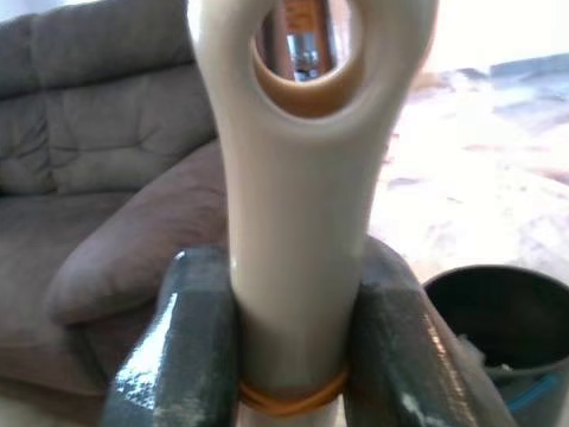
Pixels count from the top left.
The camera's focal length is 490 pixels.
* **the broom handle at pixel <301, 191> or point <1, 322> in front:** The broom handle at pixel <301, 191>
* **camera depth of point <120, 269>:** 799 mm
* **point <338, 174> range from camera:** 61 mm
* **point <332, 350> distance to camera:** 77 mm
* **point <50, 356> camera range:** 902 mm
